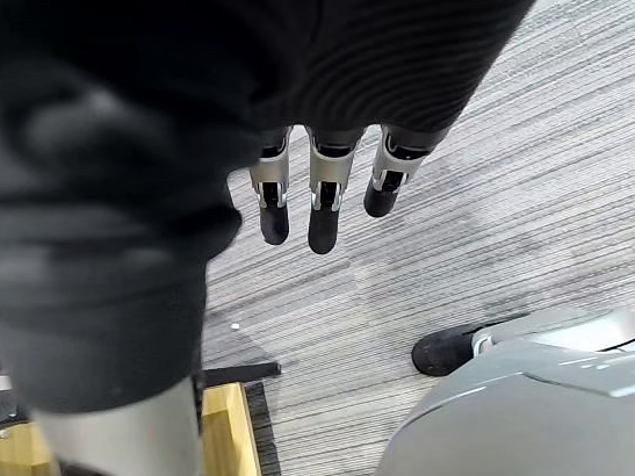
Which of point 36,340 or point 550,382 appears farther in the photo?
point 550,382

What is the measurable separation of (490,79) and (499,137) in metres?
0.103

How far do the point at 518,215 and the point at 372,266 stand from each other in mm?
228

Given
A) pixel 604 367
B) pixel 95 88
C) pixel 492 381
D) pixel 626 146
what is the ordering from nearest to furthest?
1. pixel 95 88
2. pixel 604 367
3. pixel 492 381
4. pixel 626 146

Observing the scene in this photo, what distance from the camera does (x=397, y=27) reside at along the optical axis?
0.060 meters

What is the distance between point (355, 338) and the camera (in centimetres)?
58.3

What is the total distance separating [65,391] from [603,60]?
73.2cm

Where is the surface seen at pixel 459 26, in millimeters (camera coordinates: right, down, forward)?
(23, -35, 62)

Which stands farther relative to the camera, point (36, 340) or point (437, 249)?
point (437, 249)

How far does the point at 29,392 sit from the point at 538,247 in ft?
1.941

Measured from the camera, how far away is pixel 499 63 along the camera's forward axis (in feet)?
1.984

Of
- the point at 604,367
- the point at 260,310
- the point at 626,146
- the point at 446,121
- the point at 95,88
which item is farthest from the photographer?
the point at 260,310

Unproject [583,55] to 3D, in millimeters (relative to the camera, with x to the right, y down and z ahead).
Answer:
(396, -272, 561)

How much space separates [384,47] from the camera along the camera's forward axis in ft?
0.208

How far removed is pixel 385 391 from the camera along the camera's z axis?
1.794 feet

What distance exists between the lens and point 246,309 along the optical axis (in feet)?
2.211

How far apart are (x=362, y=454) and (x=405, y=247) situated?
0.336 metres

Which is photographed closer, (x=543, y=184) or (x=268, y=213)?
(x=268, y=213)

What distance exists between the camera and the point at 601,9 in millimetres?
566

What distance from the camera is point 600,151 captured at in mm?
522

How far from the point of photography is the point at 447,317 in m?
0.540

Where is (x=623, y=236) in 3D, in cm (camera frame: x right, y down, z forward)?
(40.7, -0.1, 48.8)

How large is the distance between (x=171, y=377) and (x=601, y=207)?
0.613m
